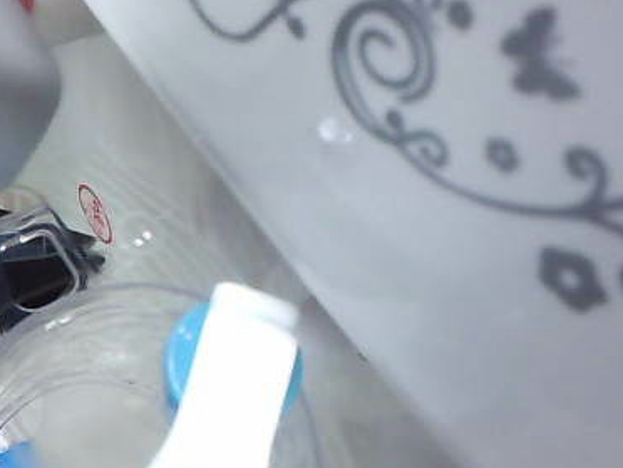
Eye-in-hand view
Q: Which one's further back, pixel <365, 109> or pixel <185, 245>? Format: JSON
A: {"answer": "pixel <185, 245>"}
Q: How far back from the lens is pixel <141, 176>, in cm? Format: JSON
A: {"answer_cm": 23.9}
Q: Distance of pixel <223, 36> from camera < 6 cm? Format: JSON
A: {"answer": false}
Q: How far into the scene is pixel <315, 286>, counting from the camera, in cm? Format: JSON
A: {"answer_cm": 10.4}
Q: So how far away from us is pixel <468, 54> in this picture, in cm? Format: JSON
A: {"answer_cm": 6.8}
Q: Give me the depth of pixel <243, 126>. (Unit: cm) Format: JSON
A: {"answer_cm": 10.0}
